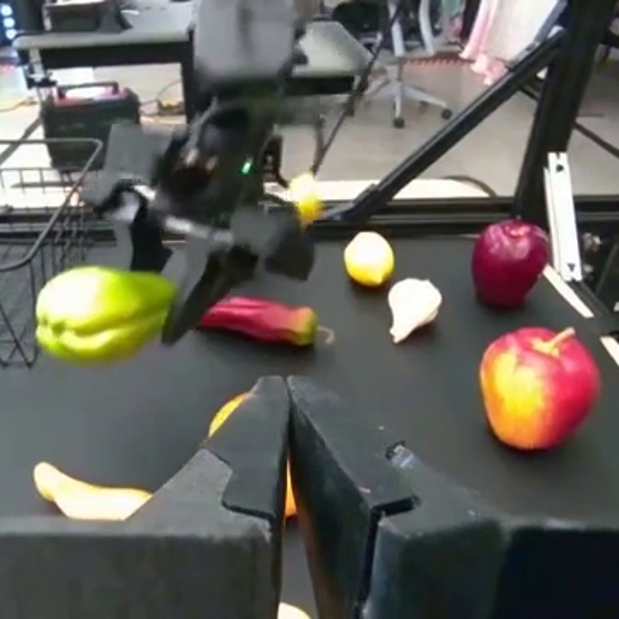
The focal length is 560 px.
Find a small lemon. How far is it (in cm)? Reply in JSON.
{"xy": [370, 255], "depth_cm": 59.6}
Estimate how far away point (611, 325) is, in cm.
53.9
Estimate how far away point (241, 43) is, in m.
0.322
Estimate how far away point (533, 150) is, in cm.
65.5
